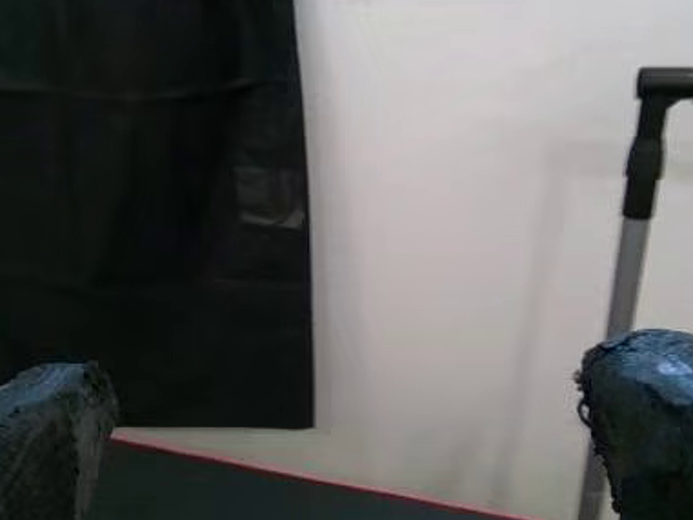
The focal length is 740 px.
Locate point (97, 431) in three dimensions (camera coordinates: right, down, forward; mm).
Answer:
(-33, 23, 96)

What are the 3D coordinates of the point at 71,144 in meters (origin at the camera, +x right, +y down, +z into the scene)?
(-0.267, -0.112, 0.699)

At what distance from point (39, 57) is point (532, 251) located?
52.4 centimetres

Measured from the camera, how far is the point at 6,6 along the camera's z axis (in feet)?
2.114

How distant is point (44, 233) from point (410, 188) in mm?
382

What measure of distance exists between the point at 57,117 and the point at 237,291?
251mm

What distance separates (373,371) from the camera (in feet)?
2.868

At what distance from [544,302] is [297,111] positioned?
0.341 meters

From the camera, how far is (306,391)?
83.0 cm

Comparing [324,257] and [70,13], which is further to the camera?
[324,257]

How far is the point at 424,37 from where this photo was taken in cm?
69.2

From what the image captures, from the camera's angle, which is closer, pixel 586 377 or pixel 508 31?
pixel 586 377

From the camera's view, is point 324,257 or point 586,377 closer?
point 586,377

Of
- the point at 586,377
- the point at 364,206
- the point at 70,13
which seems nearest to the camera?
the point at 586,377

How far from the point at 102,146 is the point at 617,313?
489 millimetres

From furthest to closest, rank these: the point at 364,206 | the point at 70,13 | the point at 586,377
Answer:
the point at 364,206
the point at 70,13
the point at 586,377

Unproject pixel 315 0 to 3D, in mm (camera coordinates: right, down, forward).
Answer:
(-29, -235, 677)

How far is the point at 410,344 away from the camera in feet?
2.803

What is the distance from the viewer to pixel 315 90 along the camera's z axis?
716mm

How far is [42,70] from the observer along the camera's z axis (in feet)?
2.193

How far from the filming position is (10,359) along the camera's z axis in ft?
2.732

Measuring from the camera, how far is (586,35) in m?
0.686

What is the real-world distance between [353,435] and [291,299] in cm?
23.4
